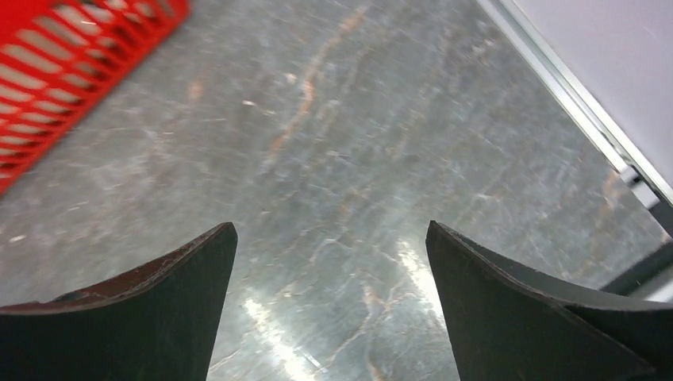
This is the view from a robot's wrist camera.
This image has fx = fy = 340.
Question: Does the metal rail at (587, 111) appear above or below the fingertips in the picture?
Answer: The metal rail at (587, 111) appears above the fingertips in the picture.

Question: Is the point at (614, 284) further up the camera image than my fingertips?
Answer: No.

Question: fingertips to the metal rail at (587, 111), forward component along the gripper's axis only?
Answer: Estimated 0.166 m.

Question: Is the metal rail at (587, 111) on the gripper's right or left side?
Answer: Looks like right.

